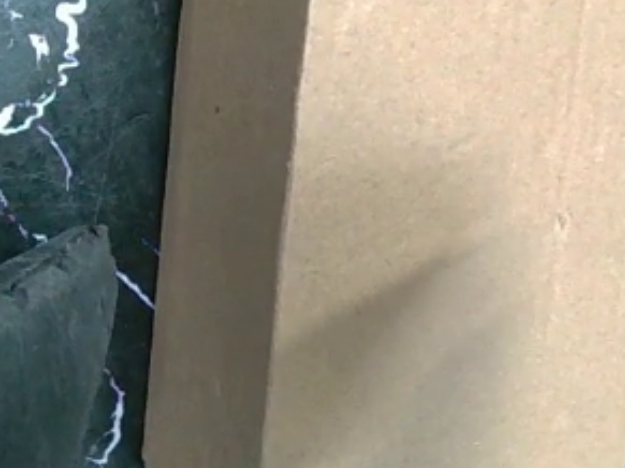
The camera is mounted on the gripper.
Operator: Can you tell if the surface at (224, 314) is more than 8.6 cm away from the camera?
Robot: yes
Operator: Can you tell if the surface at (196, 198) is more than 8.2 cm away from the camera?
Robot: yes
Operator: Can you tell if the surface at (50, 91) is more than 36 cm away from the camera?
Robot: no
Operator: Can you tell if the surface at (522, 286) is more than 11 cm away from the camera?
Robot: yes
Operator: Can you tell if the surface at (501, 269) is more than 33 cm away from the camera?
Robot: no
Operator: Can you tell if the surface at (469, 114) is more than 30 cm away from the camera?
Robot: no
